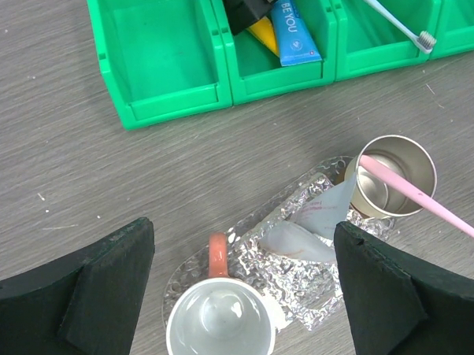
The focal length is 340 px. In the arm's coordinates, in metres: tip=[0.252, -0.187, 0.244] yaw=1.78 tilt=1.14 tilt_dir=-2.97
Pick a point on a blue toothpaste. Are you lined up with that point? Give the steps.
Blue toothpaste: pixel (298, 52)
Where the gripper would land, going straight down: (233, 252)
Offset right in the picture: about 0.071 m
Offset up in the picture: about 0.218 m
Picture right, in the arm's axes = (cos(yaw), sin(yaw)) = (cos(1.78), sin(1.78)) = (-0.208, 0.978)
Picture up, in the arm's axes = (-sin(yaw), cos(yaw)) = (-0.978, -0.208)
Move = offset right * picture right + offset up * picture up = 0.071 * (-0.208, 0.978) + 0.218 * (-0.978, -0.208) = (-0.228, 0.024) m
Goal = tip + move = (0.252, -0.187) + (-0.228, 0.024) = (0.024, -0.163) m
Length of the move = sqrt((-0.228)^2 + 0.024^2) = 0.229 m
Lined up (within 0.02 m)? 0.229 >= 0.02, so no
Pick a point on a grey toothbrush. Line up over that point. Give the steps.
Grey toothbrush: pixel (424, 42)
Where the gripper would land, going straight down: (233, 252)
Offset right in the picture: about 0.208 m
Offset up in the picture: about 0.227 m
Picture right, in the arm's axes = (cos(yaw), sin(yaw)) = (cos(1.78), sin(1.78)) = (-0.208, 0.978)
Picture up, in the arm's axes = (-sin(yaw), cos(yaw)) = (-0.978, -0.208)
Move = offset right * picture right + offset up * picture up = 0.208 * (-0.208, 0.978) + 0.227 * (-0.978, -0.208) = (-0.265, 0.156) m
Goal = tip + move = (0.252, -0.187) + (-0.265, 0.156) = (-0.013, -0.031) m
Length of the move = sqrt((-0.265)^2 + 0.156^2) = 0.308 m
Lined up already (within 0.02 m)? 0.308 >= 0.02, so no
